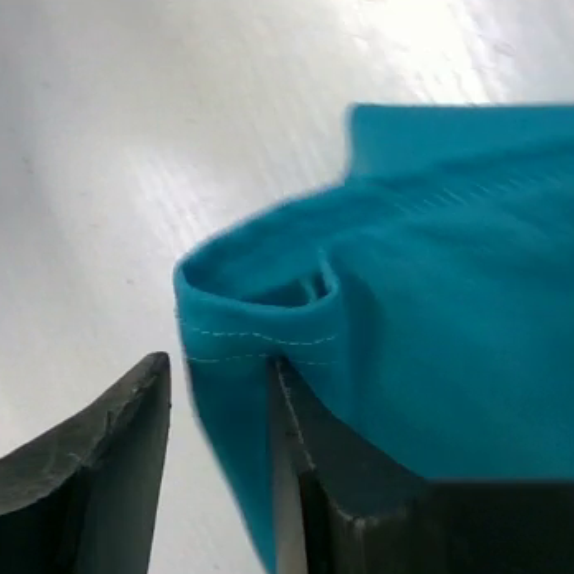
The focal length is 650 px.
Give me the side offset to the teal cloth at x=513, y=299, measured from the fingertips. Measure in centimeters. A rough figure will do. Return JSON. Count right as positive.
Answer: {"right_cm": 7}
